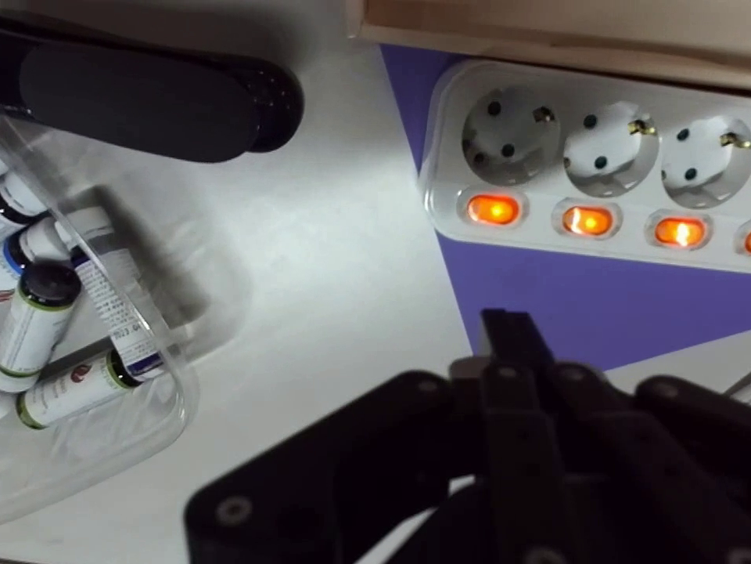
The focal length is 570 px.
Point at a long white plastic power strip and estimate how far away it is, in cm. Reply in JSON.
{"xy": [584, 163], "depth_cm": 25.2}
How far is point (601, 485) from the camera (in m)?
0.10
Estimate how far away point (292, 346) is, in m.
0.31
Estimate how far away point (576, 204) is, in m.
0.25
